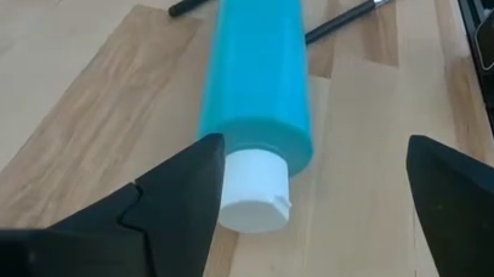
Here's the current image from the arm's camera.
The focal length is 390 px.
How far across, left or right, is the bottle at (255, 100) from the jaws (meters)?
0.020 meters to the left.
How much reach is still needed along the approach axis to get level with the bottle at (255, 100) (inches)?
2.0 inches.
